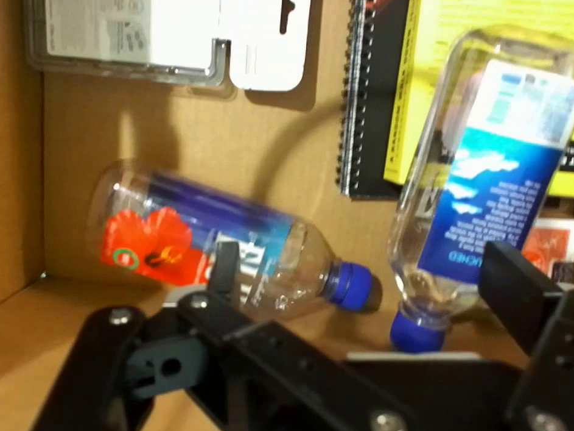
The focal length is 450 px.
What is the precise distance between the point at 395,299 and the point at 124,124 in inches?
9.21

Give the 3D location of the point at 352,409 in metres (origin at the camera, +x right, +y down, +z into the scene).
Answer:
(0.011, 0.031, 0.072)

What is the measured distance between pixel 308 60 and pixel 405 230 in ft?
0.431

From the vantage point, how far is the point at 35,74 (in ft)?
0.959

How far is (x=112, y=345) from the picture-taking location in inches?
3.79

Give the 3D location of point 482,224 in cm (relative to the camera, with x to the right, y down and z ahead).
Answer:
(9.6, 0.4, 22.1)

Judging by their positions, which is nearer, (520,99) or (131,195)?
(520,99)

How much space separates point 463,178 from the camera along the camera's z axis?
0.713 feet

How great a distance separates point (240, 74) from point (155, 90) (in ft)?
0.204

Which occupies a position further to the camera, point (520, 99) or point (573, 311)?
point (520, 99)

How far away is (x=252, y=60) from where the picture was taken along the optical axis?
284 mm

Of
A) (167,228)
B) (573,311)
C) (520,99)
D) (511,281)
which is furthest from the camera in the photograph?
(167,228)

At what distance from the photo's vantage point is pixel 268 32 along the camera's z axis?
0.281m

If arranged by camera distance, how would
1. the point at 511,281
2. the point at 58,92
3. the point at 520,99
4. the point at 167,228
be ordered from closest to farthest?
the point at 511,281 < the point at 520,99 < the point at 167,228 < the point at 58,92

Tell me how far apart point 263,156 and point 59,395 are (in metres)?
0.246

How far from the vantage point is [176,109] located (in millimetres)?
307

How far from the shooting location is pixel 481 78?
20.9 cm

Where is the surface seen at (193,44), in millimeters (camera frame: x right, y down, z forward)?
(-60, -109, 282)

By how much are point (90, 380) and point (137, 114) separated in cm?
25.2

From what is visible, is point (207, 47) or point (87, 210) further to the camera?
point (87, 210)

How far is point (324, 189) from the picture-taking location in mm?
321

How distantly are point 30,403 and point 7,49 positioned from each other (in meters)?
0.199

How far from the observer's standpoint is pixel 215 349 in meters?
0.098
